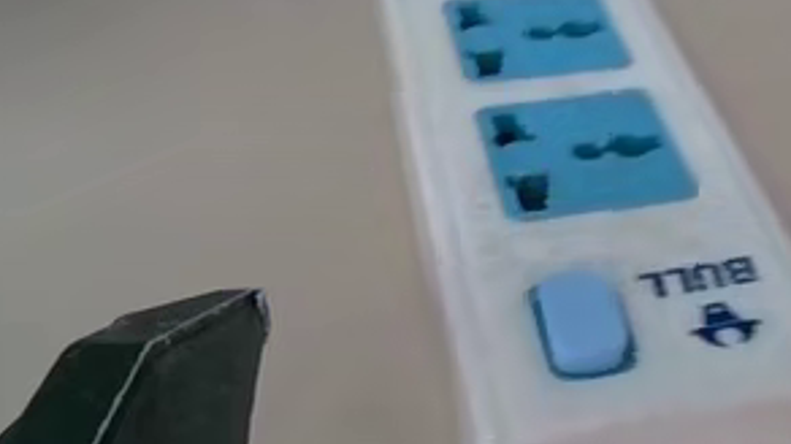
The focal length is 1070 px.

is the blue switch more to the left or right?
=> Right.
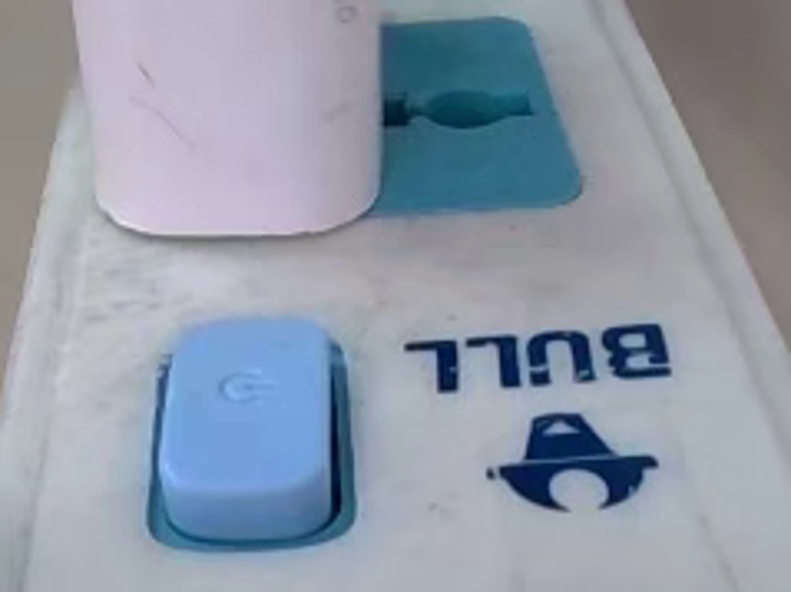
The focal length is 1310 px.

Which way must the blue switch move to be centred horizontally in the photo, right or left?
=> Right.
